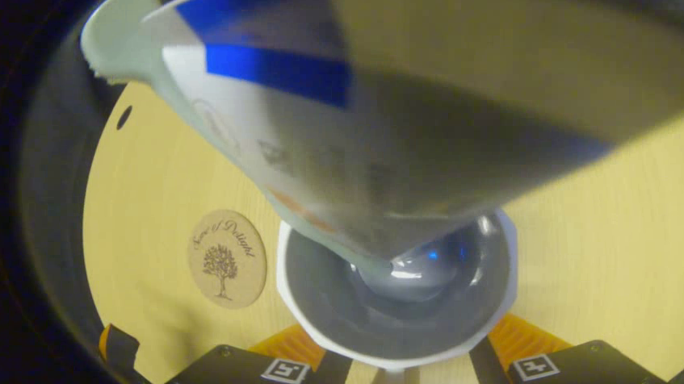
Question: If you stretched a string from the spot at pixel (216, 249) straight to the spot at pixel (609, 248), how long would it be? No need to be exact. Answer in a sentence.
Answer: The actual distance between the spot at pixel (216, 249) and the spot at pixel (609, 248) is close to 0.31 metres.

Question: If you stretched a string from the spot at pixel (252, 204) straight to the spot at pixel (508, 340), how long would it be? No need to be exact. Answer in a sentence.
Answer: The actual distance between the spot at pixel (252, 204) and the spot at pixel (508, 340) is close to 0.19 metres.

Question: If you stretched a string from the spot at pixel (300, 370) straight to the spot at pixel (569, 323), how long would it be? No need to be exact. Answer in a sentence.
Answer: The actual distance between the spot at pixel (300, 370) and the spot at pixel (569, 323) is close to 0.18 metres.

